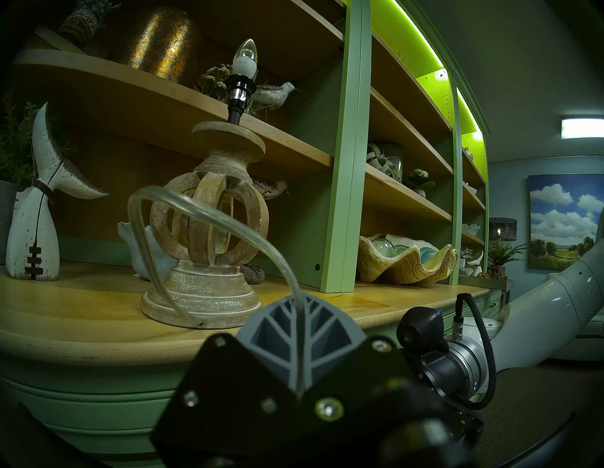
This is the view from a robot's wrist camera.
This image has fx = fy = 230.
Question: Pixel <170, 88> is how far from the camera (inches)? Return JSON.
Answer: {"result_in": 12}

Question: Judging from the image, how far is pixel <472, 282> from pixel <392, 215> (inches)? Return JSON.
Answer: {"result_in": 21}

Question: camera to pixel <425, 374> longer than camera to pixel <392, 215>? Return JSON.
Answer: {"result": false}

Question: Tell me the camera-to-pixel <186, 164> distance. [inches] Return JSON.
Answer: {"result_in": 23}

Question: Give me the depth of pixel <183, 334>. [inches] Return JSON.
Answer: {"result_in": 7}

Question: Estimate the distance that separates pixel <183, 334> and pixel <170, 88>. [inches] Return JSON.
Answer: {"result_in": 14}

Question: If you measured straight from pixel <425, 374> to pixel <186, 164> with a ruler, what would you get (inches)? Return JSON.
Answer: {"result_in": 26}

